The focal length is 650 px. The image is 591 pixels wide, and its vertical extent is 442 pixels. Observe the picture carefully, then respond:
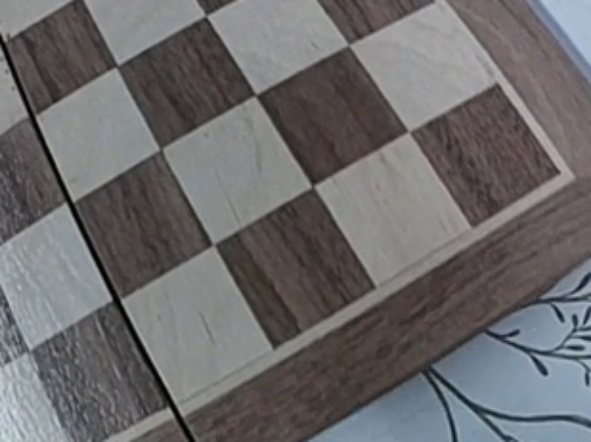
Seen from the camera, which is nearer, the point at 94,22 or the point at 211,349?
the point at 211,349

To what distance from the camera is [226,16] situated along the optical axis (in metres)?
0.189

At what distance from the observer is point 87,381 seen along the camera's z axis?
16.5 cm

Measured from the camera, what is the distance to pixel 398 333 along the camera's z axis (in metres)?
0.164

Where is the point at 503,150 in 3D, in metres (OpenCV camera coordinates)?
(0.058, -0.020, 0.175)

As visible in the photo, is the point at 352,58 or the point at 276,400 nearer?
the point at 276,400

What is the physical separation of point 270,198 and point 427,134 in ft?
0.153

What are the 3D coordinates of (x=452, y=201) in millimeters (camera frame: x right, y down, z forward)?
(42, -5, 172)

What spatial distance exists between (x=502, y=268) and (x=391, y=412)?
0.167 ft

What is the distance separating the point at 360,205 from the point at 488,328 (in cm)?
5.3

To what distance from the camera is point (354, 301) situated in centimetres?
16.7

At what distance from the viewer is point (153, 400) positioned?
6.41 inches

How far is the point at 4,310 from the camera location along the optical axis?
0.170m

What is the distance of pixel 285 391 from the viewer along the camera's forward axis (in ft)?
0.532

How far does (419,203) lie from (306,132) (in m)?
0.036

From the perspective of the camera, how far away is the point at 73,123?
183 millimetres

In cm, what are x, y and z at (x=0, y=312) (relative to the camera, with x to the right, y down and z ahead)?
(-8.3, 2.5, 17.0)

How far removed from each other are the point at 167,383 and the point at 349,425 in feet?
0.172

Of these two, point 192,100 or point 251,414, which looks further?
point 192,100

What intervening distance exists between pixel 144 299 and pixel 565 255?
0.114 m

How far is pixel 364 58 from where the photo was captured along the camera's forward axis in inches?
7.23
